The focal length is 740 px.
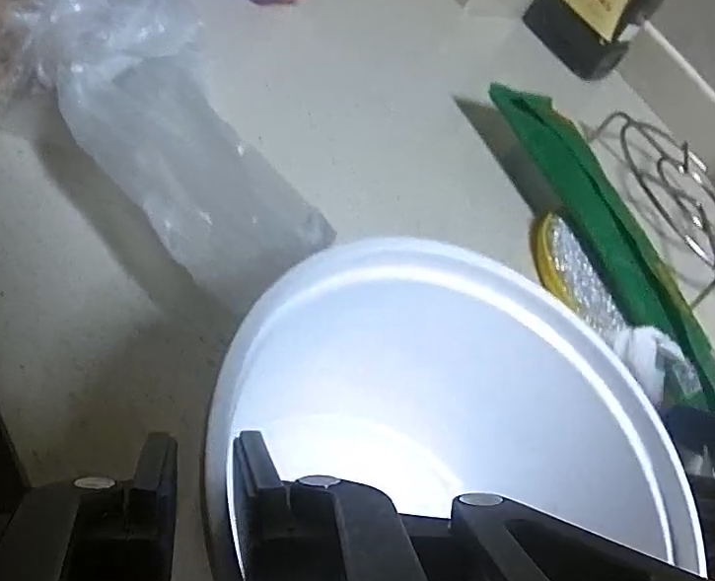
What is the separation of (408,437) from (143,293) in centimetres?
9.9

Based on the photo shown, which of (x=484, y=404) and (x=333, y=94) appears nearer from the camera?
(x=484, y=404)

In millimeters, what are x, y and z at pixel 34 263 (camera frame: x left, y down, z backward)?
(103, -8, -221)

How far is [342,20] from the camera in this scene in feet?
1.436

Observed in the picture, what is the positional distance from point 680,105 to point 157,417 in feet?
1.967

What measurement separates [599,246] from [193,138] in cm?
22.8

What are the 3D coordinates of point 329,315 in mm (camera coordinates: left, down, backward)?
(7, 6, -189)

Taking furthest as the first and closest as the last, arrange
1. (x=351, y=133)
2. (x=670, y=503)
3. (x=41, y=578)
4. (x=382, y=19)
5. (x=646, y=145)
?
(x=646, y=145) > (x=382, y=19) > (x=351, y=133) > (x=670, y=503) > (x=41, y=578)

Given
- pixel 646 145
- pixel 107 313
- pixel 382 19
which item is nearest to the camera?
pixel 107 313

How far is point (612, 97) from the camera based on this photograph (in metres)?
0.615

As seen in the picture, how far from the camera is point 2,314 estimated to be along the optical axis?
8.08 inches

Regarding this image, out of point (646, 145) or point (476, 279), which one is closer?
point (476, 279)

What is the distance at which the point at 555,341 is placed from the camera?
0.696 feet

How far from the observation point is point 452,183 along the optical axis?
38.0 cm

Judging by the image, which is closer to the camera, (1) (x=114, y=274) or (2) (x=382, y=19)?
(1) (x=114, y=274)

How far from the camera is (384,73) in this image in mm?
419

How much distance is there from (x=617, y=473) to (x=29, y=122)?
0.784 ft

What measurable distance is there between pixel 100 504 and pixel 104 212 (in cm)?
17.2

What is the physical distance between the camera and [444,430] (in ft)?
0.724

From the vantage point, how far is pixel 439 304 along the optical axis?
0.206 meters

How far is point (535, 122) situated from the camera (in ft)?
1.325

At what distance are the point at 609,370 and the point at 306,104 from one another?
21.0cm

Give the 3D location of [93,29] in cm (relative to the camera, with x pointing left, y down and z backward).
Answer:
(8.7, -8.9, -22.8)
